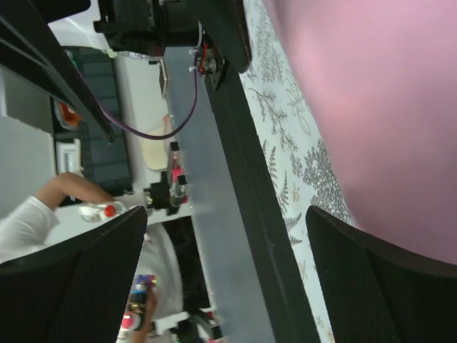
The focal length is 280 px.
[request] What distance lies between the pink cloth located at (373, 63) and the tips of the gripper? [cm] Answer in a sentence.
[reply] Distance is 11.9 cm.
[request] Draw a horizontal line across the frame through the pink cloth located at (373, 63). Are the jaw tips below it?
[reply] Yes.
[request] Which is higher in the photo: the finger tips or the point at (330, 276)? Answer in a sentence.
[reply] The finger tips are higher in the photo.
